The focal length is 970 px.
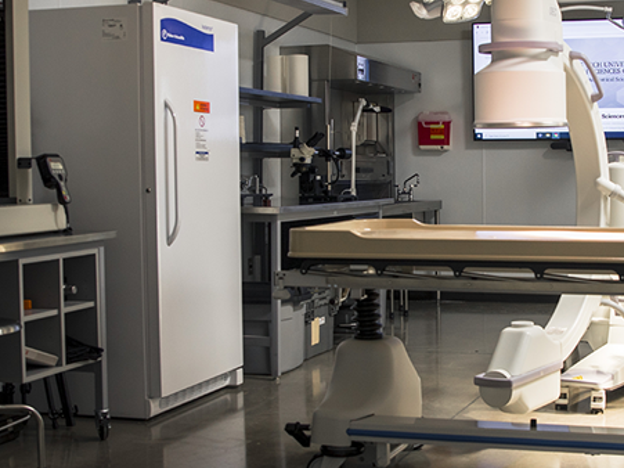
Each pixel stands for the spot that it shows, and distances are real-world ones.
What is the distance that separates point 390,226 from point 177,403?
153 cm

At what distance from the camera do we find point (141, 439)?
14.0 feet

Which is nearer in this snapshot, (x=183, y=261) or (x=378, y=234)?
(x=378, y=234)

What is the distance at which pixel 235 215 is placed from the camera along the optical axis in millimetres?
5050

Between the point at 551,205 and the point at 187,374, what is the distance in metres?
4.16

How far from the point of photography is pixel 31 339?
4201 millimetres

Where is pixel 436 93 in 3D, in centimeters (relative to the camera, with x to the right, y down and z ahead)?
(106, -120, 819)

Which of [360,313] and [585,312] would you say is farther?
[585,312]

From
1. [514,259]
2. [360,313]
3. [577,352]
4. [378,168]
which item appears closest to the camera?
[514,259]

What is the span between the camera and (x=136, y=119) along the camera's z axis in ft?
14.5

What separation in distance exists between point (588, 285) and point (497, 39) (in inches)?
33.4

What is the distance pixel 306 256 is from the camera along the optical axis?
3.33m

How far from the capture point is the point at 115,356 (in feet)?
15.0

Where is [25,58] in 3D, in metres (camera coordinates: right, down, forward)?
(-1.14, -0.71, 4.08)

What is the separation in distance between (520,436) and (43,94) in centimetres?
272

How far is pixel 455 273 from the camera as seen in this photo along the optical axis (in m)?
3.17

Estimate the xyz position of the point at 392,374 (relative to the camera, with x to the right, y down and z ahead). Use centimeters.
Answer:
(29, 50, 350)

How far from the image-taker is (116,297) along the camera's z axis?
180 inches

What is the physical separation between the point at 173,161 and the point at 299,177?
2.33m

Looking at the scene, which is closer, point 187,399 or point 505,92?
point 505,92

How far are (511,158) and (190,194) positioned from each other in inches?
158

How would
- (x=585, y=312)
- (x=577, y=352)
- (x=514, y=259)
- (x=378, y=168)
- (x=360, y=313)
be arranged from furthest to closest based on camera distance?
(x=378, y=168), (x=577, y=352), (x=585, y=312), (x=360, y=313), (x=514, y=259)

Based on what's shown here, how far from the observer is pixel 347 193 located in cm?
684
